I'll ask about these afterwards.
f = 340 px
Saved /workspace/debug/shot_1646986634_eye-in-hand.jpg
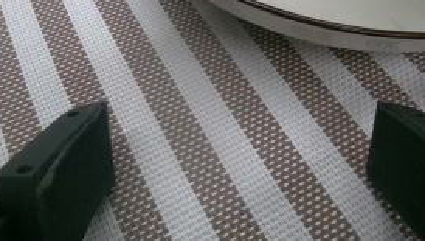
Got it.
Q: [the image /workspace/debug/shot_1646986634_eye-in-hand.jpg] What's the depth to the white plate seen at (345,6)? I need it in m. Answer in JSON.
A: {"estimate_m": 0.134}
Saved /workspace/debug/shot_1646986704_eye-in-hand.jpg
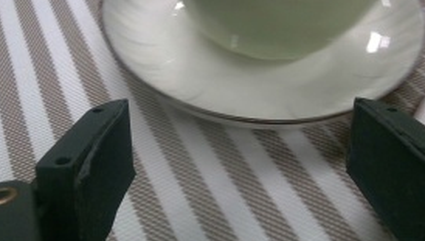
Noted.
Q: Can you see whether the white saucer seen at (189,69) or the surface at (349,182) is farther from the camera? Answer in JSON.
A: {"estimate": "white saucer seen at (189,69)"}
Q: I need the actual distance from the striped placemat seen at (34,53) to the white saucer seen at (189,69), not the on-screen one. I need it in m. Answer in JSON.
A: {"estimate_m": 0.099}
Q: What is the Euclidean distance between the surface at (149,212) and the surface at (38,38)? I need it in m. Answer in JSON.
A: {"estimate_m": 0.142}
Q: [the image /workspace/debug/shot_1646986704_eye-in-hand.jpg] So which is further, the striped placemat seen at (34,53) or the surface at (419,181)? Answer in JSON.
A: {"estimate": "striped placemat seen at (34,53)"}
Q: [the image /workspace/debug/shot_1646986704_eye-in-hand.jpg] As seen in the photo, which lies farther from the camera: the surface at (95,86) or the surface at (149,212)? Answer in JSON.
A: {"estimate": "surface at (95,86)"}
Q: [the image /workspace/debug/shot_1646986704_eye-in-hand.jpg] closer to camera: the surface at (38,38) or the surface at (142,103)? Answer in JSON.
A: {"estimate": "surface at (142,103)"}
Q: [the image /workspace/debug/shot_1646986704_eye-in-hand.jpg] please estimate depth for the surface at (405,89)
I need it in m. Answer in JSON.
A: {"estimate_m": 0.193}
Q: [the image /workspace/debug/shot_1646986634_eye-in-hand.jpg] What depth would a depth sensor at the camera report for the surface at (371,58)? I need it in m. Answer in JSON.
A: {"estimate_m": 0.123}
